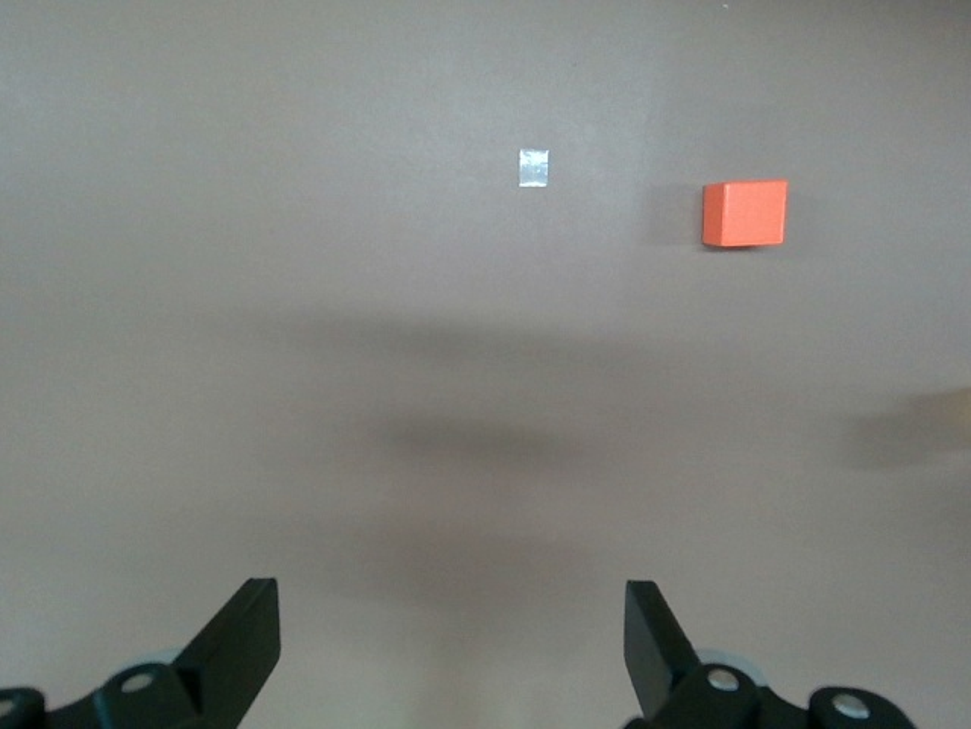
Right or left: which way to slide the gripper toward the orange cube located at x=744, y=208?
Right.
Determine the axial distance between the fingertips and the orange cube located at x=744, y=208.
31.3 cm.
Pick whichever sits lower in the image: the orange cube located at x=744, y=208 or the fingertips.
The fingertips.
